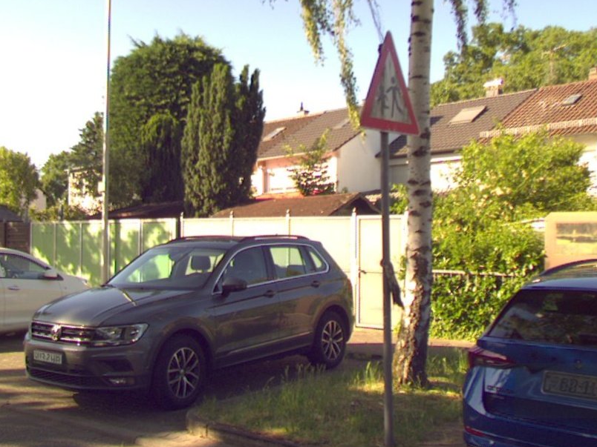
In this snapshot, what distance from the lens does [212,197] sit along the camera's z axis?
15.6m

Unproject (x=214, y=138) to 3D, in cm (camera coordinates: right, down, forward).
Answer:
(-177, -174, 1534)

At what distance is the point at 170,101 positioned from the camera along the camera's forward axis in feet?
78.7

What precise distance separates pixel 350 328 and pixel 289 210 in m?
4.96

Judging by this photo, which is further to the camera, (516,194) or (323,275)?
(516,194)

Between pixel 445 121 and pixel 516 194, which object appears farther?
pixel 445 121

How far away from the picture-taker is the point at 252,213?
1453 centimetres

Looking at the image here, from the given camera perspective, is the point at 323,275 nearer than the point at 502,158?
Yes

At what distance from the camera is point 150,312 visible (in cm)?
672

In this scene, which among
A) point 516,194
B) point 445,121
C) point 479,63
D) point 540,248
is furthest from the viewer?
point 479,63

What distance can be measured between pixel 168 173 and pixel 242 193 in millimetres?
5004

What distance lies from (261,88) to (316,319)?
27.1ft

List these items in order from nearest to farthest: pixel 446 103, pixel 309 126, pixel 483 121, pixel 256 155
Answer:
1. pixel 256 155
2. pixel 483 121
3. pixel 309 126
4. pixel 446 103

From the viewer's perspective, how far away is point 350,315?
9544 mm

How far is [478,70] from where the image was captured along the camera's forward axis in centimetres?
5136

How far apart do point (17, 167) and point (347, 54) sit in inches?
845

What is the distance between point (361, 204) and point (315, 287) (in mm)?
6082

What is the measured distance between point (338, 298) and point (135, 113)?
16567mm

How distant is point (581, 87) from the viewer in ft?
107

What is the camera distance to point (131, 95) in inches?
951

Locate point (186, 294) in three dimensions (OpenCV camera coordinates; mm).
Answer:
(-1102, 676, 7156)

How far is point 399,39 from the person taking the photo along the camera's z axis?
5619 millimetres

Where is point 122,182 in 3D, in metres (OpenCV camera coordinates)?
(-4.67, -1.05, 19.30)
